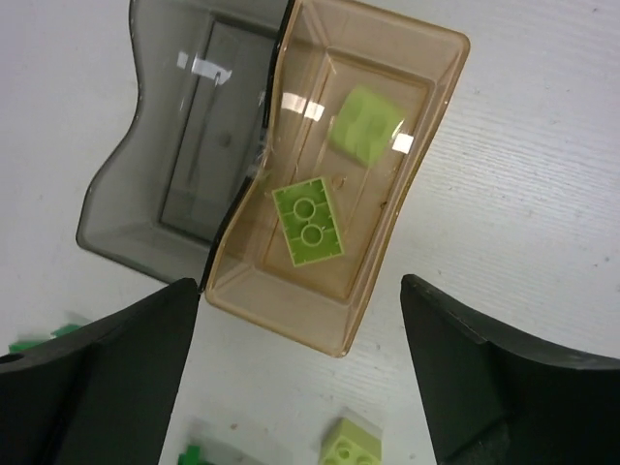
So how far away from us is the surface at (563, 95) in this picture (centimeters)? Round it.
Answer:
21
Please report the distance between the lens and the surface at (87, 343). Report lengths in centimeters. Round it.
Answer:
8
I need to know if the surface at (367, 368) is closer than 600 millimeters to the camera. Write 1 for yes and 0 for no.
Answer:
1
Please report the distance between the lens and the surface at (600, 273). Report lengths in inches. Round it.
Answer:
9
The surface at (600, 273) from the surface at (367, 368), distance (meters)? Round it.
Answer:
0.15
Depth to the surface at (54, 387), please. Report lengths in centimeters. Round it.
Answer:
7
